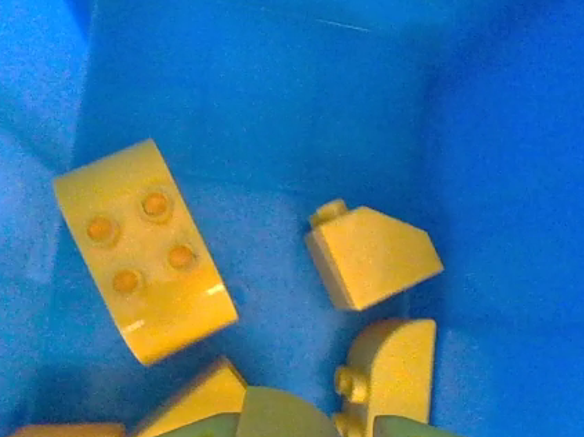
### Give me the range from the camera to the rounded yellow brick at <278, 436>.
73 millimetres

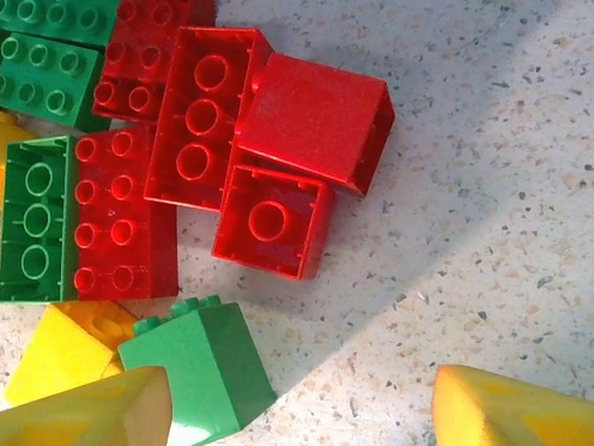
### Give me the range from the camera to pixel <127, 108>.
175 millimetres

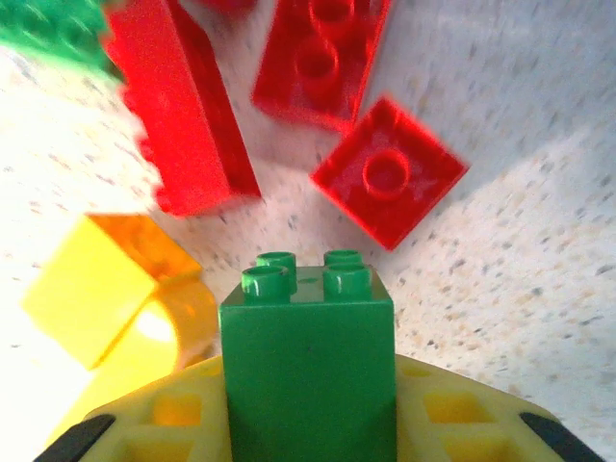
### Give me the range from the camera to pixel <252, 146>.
134 millimetres

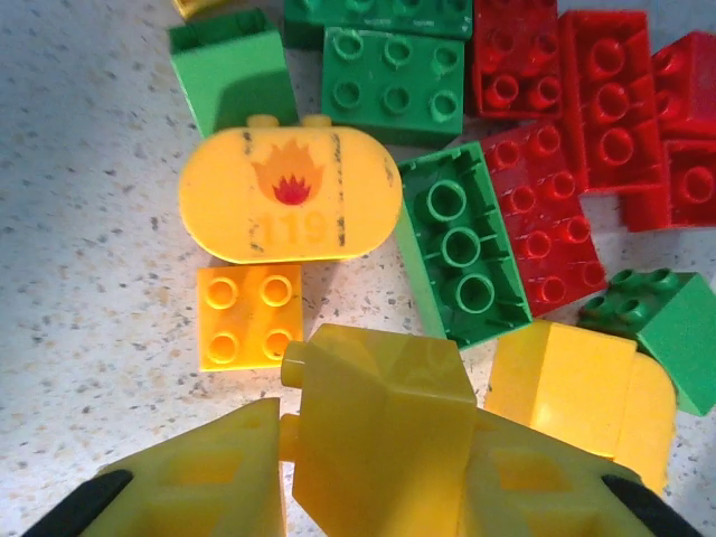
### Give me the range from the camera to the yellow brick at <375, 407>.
74 millimetres

